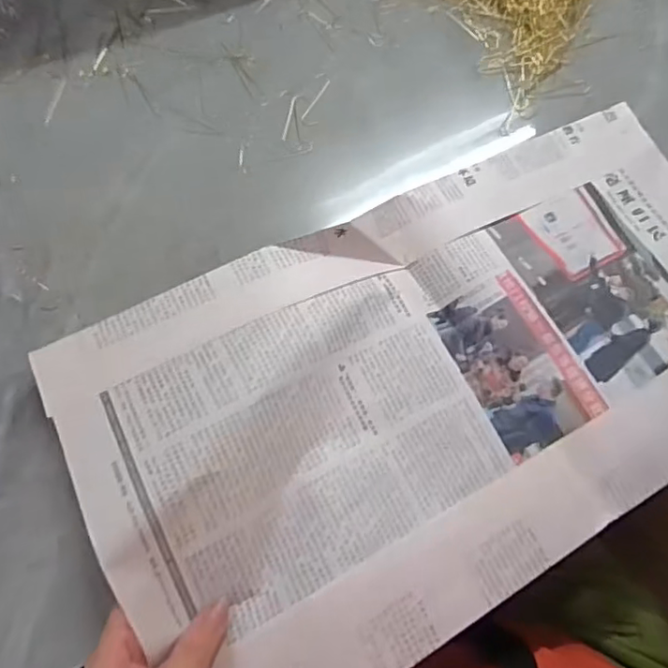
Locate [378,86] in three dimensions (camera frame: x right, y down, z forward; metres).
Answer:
(0.043, -0.233, 0.519)

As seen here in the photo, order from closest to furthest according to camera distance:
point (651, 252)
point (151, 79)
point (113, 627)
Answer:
point (113, 627) → point (651, 252) → point (151, 79)

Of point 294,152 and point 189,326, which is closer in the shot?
point 189,326

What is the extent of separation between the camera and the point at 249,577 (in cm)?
36.9

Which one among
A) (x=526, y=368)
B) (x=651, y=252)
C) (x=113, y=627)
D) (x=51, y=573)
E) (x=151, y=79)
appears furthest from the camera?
(x=151, y=79)

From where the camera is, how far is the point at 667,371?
16.79 inches

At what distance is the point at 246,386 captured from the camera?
0.39 metres

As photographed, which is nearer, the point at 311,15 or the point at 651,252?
the point at 651,252

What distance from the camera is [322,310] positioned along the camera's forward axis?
0.42m

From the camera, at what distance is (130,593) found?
13.67 inches

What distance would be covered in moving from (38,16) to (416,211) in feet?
1.33

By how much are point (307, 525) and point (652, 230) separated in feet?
1.20

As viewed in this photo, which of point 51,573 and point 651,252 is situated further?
point 651,252

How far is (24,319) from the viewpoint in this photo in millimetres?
436

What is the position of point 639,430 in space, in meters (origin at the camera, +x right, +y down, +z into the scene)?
(0.217, 0.066, 0.408)

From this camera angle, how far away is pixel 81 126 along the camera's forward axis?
49.8 cm

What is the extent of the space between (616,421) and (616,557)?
0.29 metres

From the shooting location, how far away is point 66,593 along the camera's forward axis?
0.38 metres

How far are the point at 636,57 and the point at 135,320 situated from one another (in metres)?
0.55

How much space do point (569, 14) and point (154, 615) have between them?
0.62 m

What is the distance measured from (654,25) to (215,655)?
0.69 metres

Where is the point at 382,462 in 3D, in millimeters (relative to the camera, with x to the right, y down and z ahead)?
(34, 83, 400)

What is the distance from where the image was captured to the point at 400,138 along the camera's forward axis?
50.3cm
